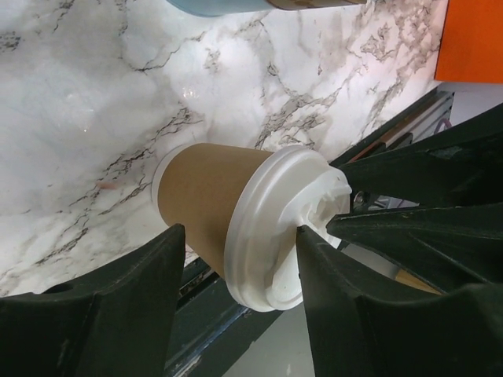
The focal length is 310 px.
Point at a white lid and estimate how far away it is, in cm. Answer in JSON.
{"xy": [295, 190], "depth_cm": 13.6}
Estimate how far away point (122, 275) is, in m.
0.085
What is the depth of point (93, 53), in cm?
15.5
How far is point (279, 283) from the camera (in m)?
0.146
